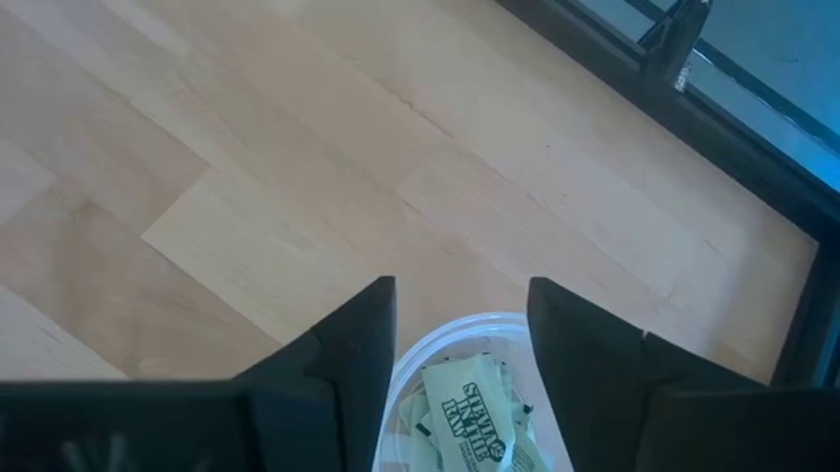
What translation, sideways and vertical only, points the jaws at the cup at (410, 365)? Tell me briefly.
Adjust 14 millimeters left and 41 millimeters down.
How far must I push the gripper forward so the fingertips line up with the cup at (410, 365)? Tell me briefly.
Estimated 32 millimeters.
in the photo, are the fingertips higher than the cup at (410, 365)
Yes.
